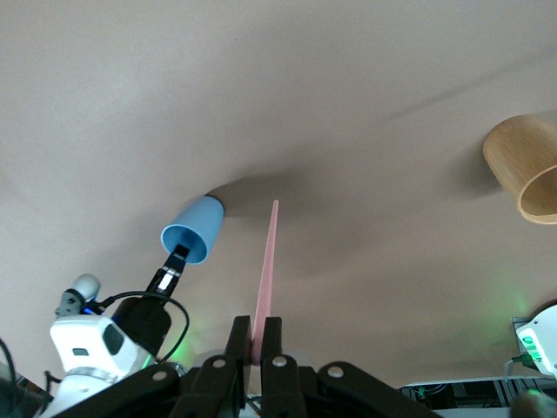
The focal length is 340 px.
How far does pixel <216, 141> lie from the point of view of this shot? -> 53.5 centimetres
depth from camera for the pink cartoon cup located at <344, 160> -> no pink cartoon cup visible
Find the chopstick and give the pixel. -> <267, 269>
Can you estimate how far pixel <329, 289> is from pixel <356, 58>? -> 44.0 centimetres
